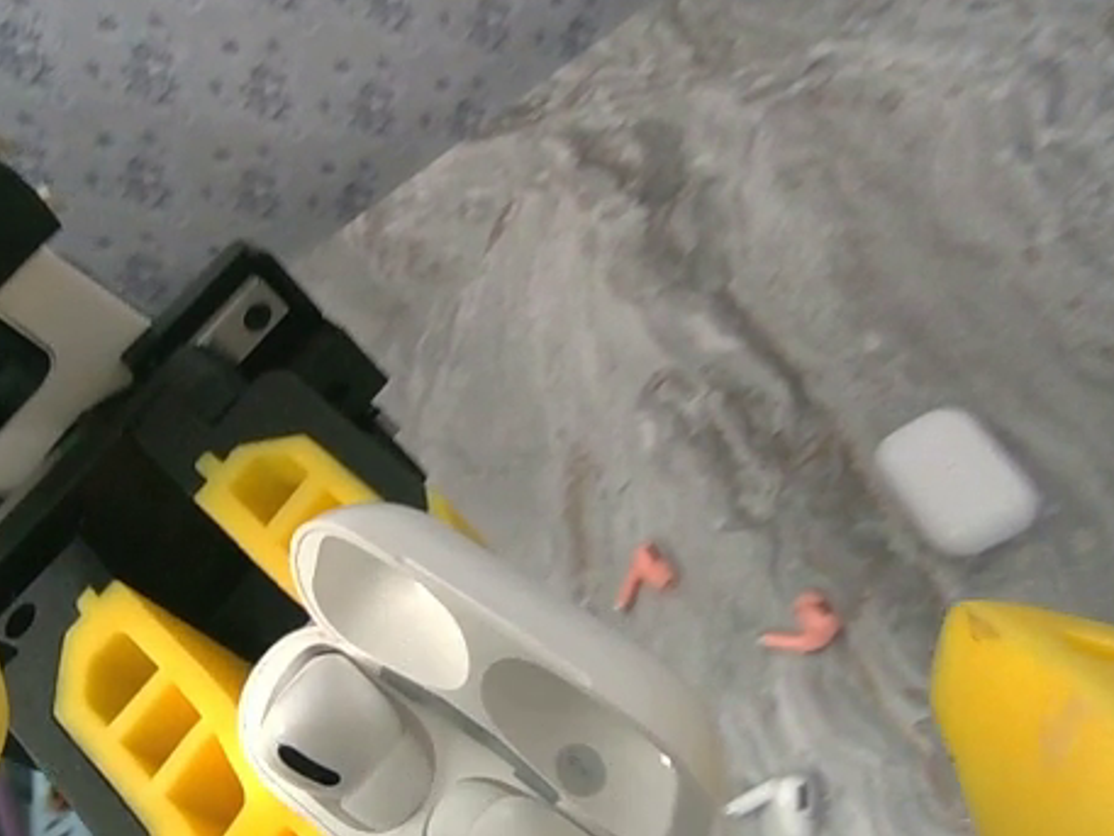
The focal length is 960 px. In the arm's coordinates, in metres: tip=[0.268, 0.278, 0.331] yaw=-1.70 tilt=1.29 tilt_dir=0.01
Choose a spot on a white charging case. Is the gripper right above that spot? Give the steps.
White charging case: at (532, 698)
Going straight down, the gripper lands at: (551, 733)
Error right in the image ~ -0.002 m
Error up in the image ~ 0.004 m
Image right, in the arm's axes = (cos(yaw), sin(yaw)) = (cos(-1.70), sin(-1.70)) = (-0.129, -0.992)
Image up, in the arm's axes = (-sin(yaw), cos(yaw)) = (0.992, -0.129)
Move = error right * image right + error up * image up = -0.002 * (-0.129, -0.992) + 0.004 * (0.992, -0.129) = (0.004, 0.001) m
New position = tip + move = (0.268, 0.278) + (0.004, 0.001) = (0.272, 0.279) m
Distance to move = sqrt(0.004**2 + 0.001**2) = 0.004 m
Lined up (within 0.02 m)? 0.004 < 0.02, so yes
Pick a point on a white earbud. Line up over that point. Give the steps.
White earbud: at (791, 795)
Going straight down, the gripper lands at: (551, 733)
Error right in the image ~ -0.016 m, after correcting for the viewing angle (in raw pixels, the point is right of the landing spot)
Error up in the image ~ 0.079 m, after correcting for the viewing angle (in raw pixels, the point is below the landing spot)
Image right, in the arm's axes = (cos(yaw), sin(yaw)) = (cos(-1.70), sin(-1.70)) = (-0.129, -0.992)
Image up, in the arm's axes = (-sin(yaw), cos(yaw)) = (0.992, -0.129)
Move = error right * image right + error up * image up = -0.016 * (-0.129, -0.992) + 0.079 * (0.992, -0.129) = (0.080, 0.006) m
New position = tip + move = (0.268, 0.278) + (0.080, 0.006) = (0.348, 0.284) m
Distance to move = sqrt(0.080**2 + 0.006**2) = 0.080 m
Lined up before moving (within 0.02 m)? 0.080 >= 0.02, so no
